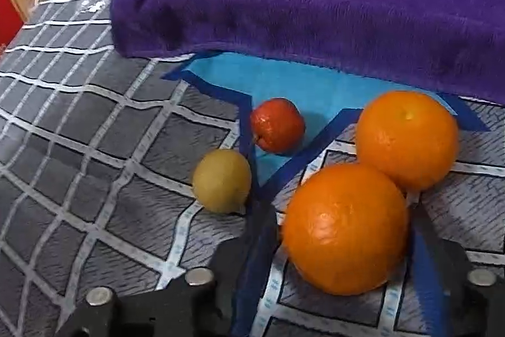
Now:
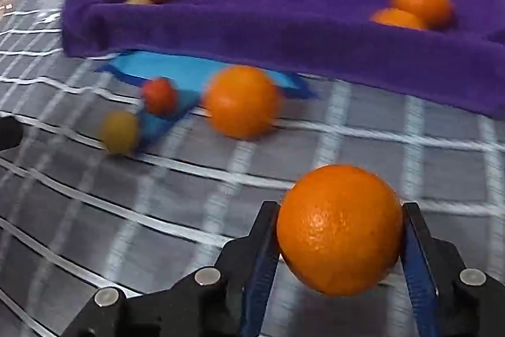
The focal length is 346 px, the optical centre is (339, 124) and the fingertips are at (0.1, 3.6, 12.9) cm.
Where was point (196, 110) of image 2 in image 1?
[332, 144]
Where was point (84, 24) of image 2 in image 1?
[145, 15]
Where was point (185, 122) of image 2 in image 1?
[316, 162]
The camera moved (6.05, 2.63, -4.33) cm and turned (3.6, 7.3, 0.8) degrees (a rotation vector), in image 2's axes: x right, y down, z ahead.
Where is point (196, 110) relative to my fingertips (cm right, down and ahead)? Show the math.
Match in image 1: (332, 144)
Lens distortion: too large to triangulate
Estimated depth ≈ 19.1 cm
Right of the camera ≈ -8.4 cm
Down from the camera ≈ -0.9 cm
From the fingertips = (right, down, depth) - fingertips = (-8.4, -0.9, 19.1) - (0.1, 3.6, 12.9) = (-8.5, -4.5, 6.2) cm
Between the fingers? no
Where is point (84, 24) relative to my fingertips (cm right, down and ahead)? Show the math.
Match in image 1: (145, 15)
Lens distortion: too large to triangulate
Estimated depth ≈ 20.8 cm
Right of the camera ≈ -20.0 cm
Down from the camera ≈ -7.9 cm
From the fingertips = (right, down, depth) - fingertips = (-20.0, -7.9, 20.8) - (0.1, 3.6, 12.9) = (-20.1, -11.5, 7.9) cm
Between the fingers? no
